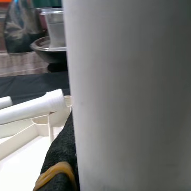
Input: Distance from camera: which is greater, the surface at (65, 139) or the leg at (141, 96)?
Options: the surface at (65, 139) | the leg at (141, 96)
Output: the surface at (65, 139)
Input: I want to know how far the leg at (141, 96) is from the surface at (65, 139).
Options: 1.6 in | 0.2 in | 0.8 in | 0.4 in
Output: 1.6 in
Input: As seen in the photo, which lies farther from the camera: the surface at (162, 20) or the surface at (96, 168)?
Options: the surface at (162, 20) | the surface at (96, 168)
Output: the surface at (96, 168)
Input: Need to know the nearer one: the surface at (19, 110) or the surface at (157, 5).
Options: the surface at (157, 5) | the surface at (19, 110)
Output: the surface at (157, 5)
